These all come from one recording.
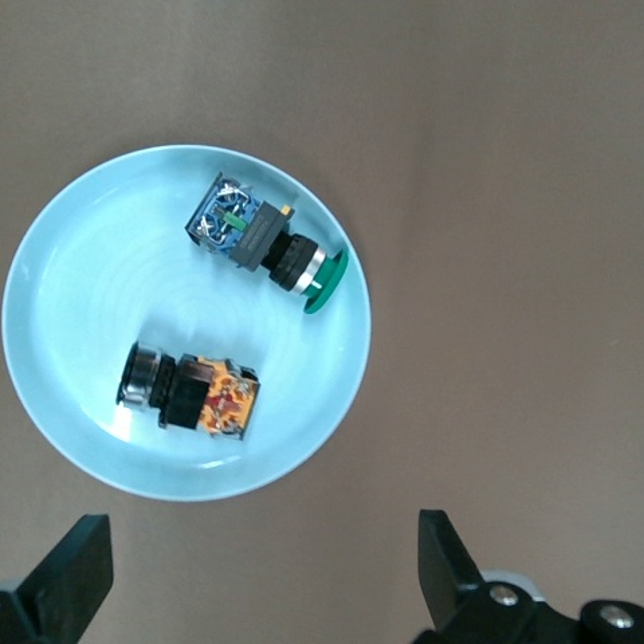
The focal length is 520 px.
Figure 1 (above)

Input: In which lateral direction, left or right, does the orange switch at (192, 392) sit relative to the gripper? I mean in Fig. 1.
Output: left
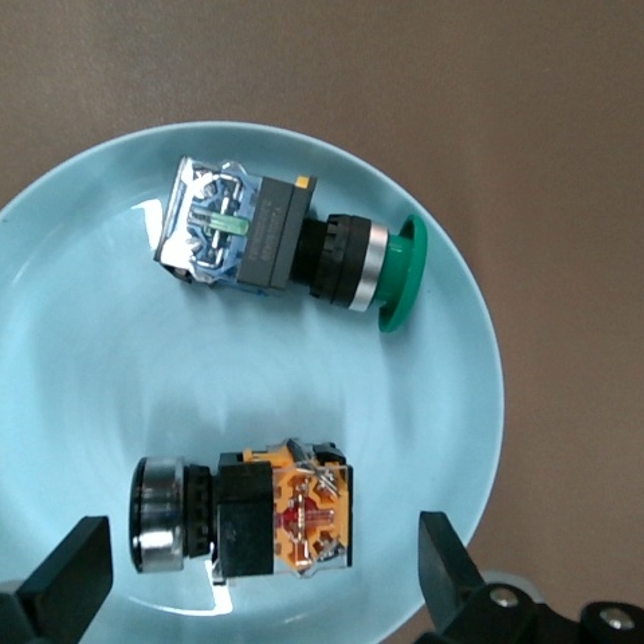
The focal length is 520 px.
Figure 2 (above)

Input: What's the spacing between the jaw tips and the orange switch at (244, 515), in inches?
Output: 0.5
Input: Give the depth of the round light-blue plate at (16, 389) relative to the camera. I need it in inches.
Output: 6.8
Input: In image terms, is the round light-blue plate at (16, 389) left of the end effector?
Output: yes
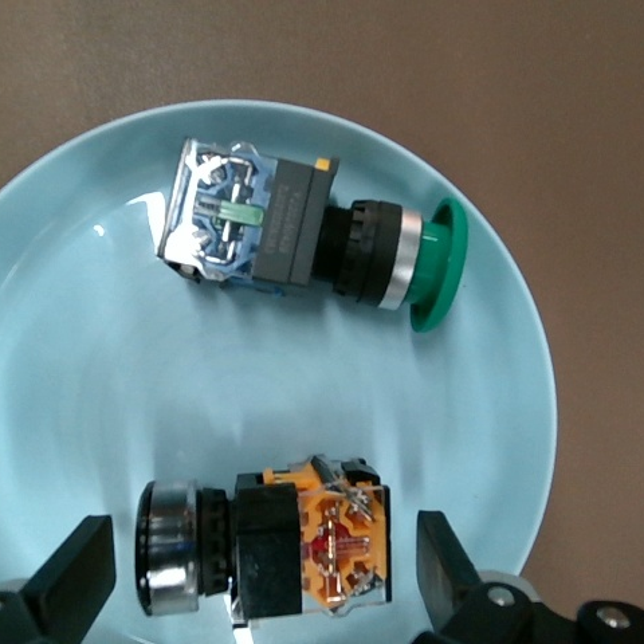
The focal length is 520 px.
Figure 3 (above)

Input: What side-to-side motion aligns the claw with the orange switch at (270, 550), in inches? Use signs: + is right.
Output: +0.1
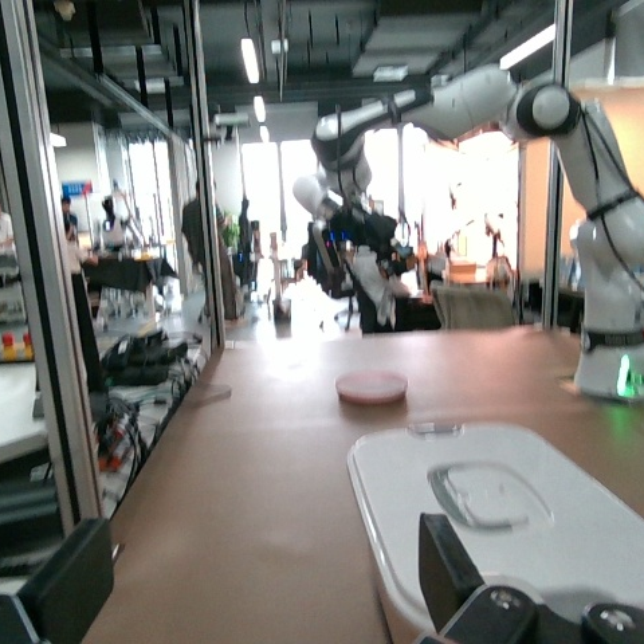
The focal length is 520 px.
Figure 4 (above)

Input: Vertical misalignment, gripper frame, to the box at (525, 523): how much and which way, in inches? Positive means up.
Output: -5.3
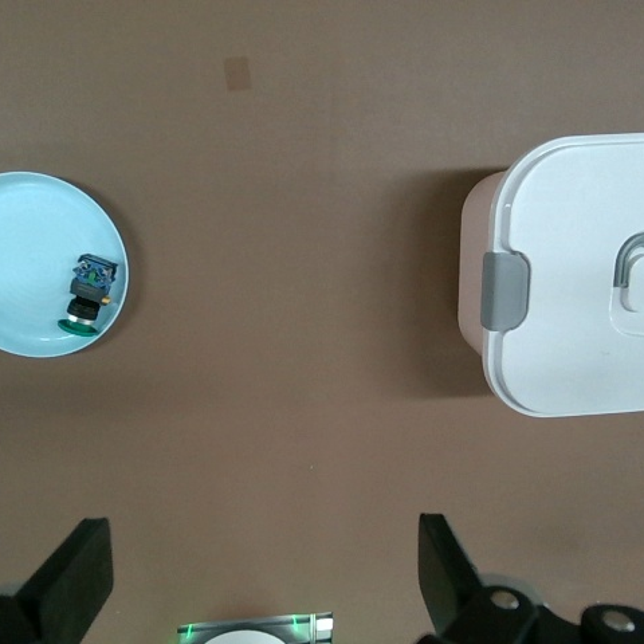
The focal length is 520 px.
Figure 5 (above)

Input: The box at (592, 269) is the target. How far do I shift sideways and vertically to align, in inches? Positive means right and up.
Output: [+9.8, +3.4]
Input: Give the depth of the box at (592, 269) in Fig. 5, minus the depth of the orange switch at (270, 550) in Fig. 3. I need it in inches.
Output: 11.3
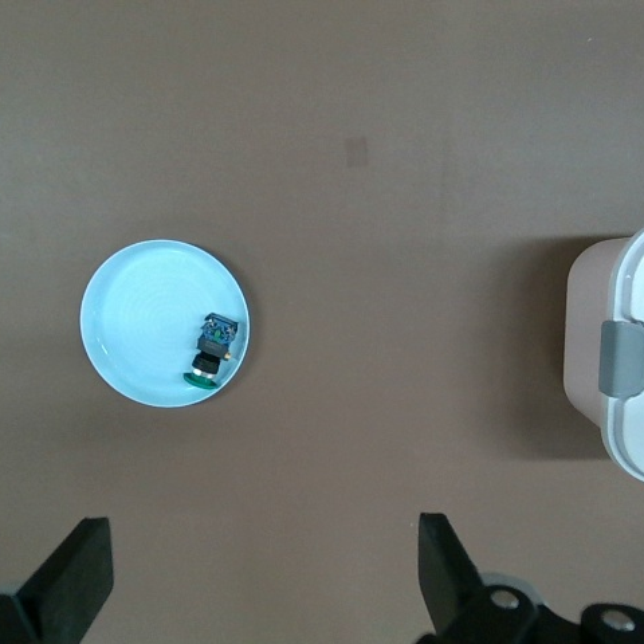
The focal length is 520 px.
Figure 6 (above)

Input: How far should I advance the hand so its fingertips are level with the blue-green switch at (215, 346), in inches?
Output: 15.5
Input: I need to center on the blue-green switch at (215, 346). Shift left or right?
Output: left
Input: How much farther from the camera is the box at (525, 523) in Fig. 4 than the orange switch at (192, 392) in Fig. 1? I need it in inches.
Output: 7.7
